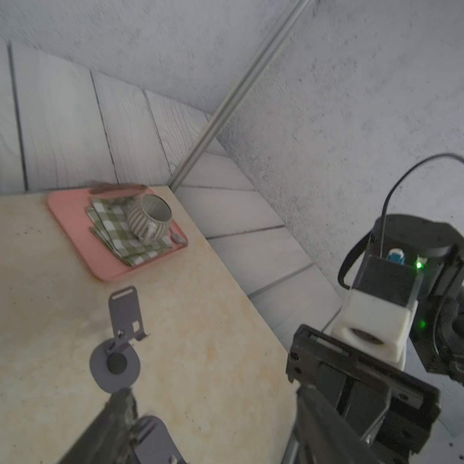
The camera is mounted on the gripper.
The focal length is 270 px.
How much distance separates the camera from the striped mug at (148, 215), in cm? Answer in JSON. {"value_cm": 59.1}
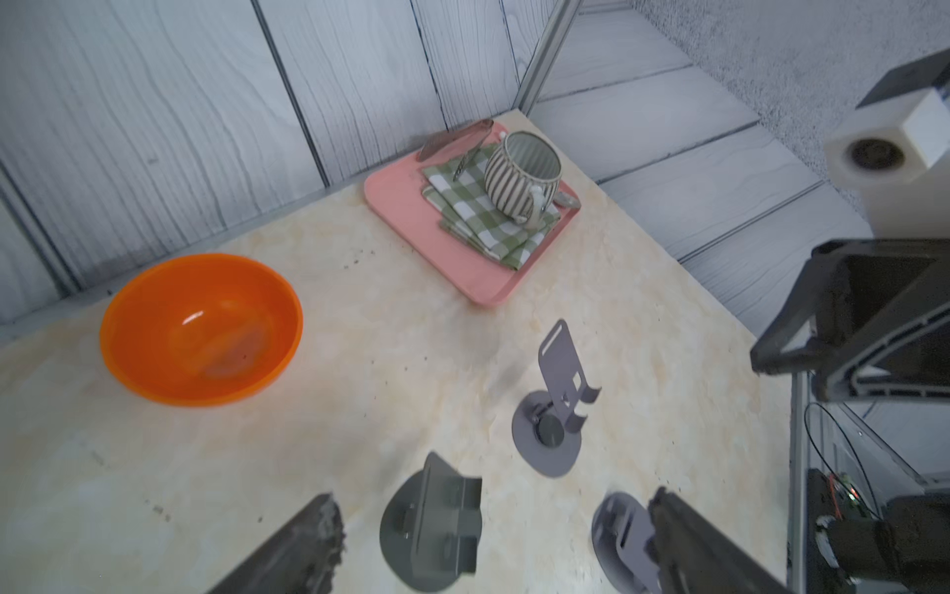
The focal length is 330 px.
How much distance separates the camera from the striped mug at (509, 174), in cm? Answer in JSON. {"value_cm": 40.5}
